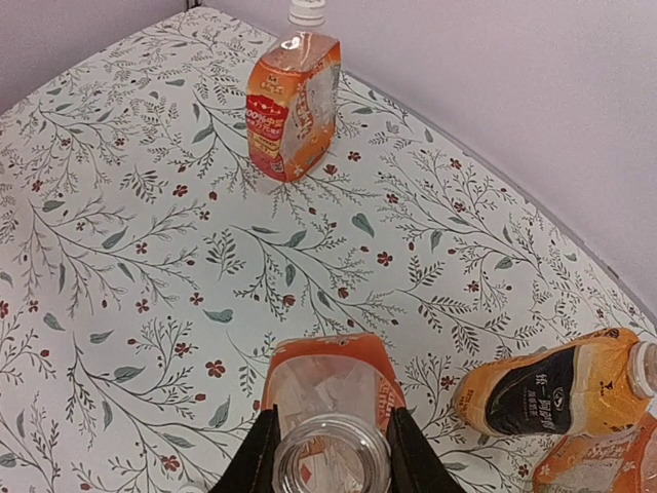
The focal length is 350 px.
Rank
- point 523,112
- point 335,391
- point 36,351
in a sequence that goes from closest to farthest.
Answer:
1. point 335,391
2. point 36,351
3. point 523,112

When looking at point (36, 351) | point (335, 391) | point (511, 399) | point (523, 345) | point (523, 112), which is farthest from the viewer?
point (523, 112)

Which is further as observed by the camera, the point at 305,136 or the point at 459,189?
the point at 459,189

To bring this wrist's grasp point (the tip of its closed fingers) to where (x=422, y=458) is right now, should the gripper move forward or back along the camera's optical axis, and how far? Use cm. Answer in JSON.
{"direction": "back", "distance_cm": 2.8}

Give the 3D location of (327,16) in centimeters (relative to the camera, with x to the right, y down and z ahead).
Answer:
(-0.3, -36.5, 48.2)

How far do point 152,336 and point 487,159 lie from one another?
1.596 ft

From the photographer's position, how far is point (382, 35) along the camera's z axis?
1.490ft

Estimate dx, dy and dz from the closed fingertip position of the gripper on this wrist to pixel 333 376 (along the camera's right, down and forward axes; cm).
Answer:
(0.0, -0.4, 3.0)

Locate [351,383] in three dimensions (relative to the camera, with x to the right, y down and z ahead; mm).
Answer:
(8, 51, 120)

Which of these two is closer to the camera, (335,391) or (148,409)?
(335,391)

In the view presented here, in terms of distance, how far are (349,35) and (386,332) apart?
0.45 meters

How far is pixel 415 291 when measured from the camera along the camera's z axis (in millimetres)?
352

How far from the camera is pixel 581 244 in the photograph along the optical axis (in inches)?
17.11

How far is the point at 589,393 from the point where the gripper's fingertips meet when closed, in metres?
0.15

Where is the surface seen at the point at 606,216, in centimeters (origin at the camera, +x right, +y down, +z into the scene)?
(40.3, -4.1, 40.0)

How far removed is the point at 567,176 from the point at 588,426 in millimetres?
380

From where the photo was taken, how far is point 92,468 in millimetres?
214

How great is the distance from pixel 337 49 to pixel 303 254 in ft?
0.69

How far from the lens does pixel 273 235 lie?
1.164 feet

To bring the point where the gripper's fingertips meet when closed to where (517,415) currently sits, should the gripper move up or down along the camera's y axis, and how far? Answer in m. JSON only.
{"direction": "down", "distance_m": 0.072}

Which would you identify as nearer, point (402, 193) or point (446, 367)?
point (446, 367)

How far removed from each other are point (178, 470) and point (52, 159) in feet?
1.32

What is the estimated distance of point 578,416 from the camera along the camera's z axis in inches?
5.94

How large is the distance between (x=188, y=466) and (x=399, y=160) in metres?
0.41

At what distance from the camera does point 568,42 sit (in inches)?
11.71

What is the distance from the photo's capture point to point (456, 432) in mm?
286

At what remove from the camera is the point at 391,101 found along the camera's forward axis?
500mm
